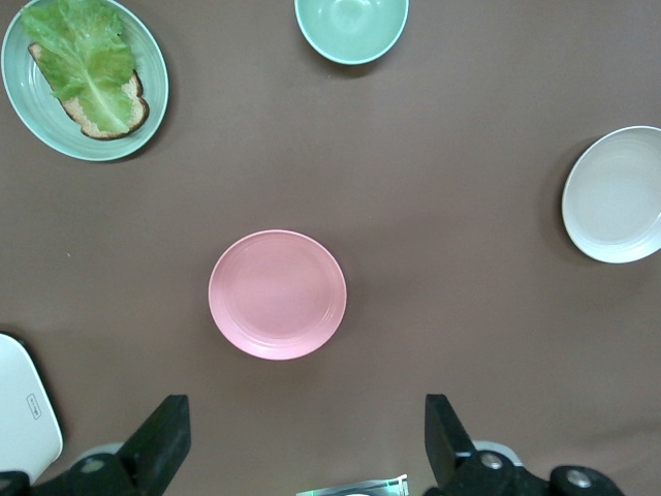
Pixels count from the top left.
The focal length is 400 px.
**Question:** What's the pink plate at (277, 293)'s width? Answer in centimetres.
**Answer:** ~19.9 centimetres

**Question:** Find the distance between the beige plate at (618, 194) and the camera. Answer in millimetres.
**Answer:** ~588 millimetres

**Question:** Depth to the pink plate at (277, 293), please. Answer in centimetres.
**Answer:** ~60.1 centimetres

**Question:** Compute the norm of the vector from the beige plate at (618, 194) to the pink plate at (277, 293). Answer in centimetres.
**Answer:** ~52.8 centimetres

